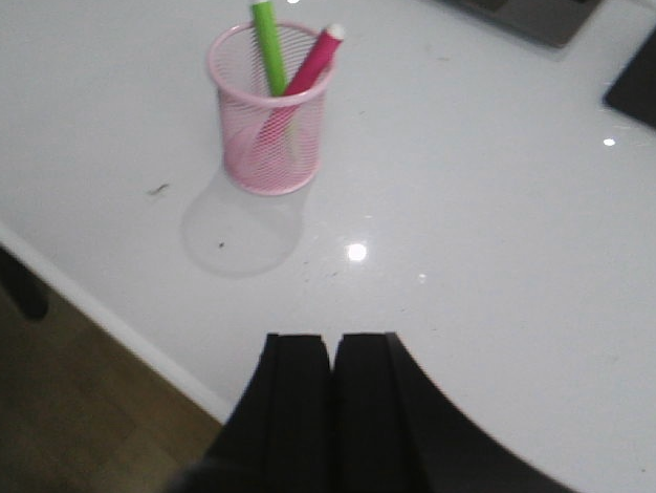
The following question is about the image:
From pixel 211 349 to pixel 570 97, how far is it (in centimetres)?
41.7

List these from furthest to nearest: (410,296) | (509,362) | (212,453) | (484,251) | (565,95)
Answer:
1. (565,95)
2. (484,251)
3. (410,296)
4. (509,362)
5. (212,453)

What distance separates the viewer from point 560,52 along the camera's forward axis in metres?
0.550

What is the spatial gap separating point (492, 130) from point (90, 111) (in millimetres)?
362

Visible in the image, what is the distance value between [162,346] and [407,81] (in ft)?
1.109

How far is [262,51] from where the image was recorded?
0.374 m

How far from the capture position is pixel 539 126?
0.484 meters

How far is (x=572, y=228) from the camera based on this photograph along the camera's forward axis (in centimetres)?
42.1

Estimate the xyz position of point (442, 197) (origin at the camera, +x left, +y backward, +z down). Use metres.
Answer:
(-0.095, -0.429, -0.041)

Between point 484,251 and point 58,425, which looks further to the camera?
point 58,425

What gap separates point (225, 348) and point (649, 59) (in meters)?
0.533

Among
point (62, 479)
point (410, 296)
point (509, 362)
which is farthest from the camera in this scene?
point (62, 479)

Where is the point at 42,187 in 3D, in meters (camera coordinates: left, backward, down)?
(0.225, -0.406, -0.047)

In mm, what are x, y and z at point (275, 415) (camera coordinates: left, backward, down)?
(9, -88, 28)

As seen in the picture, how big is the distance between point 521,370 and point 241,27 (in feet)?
1.014

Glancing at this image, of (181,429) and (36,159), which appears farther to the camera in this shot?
(181,429)

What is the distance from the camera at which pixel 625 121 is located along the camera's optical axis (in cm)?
49.6

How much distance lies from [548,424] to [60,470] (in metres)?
0.982

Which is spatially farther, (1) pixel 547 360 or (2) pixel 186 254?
(2) pixel 186 254

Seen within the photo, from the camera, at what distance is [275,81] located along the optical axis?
38.2 cm

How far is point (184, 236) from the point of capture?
1.281ft

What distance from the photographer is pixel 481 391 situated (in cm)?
34.1

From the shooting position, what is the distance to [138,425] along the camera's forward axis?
1.054 metres
